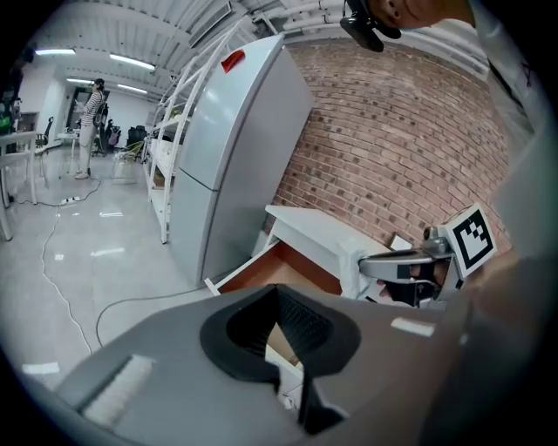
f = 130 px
What is the distance between the camera and the grey fridge? I need it in inches. Round it. Use a full sentence.

The z-distance from the camera to the grey fridge is 20 inches.

At which pixel can you see any drawer, and how far away, in inches?

<277, 270>, 20 inches

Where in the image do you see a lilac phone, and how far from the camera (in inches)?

I'd need a view that shows the lilac phone, and this one doesn't.

